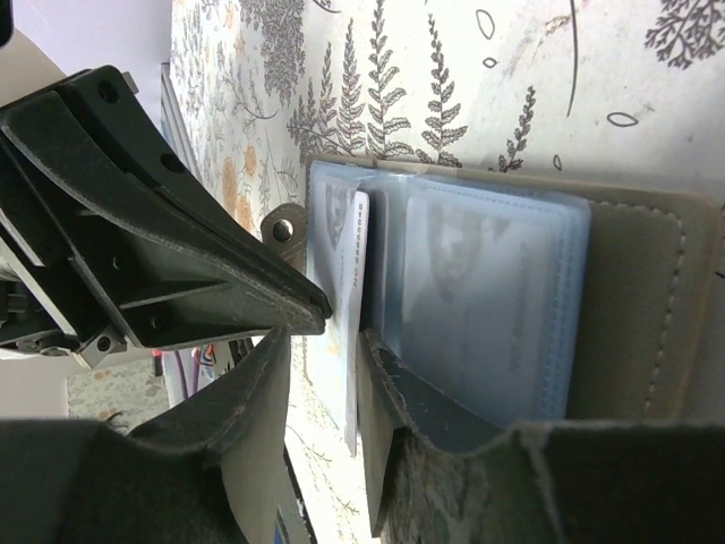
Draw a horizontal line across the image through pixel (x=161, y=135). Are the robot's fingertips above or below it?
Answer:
below
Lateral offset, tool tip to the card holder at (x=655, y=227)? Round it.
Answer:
right by 2 in
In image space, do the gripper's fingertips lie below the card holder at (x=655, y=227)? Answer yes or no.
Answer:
yes
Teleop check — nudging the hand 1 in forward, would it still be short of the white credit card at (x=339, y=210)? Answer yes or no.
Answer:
yes
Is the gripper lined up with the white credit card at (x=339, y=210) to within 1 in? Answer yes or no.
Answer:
yes
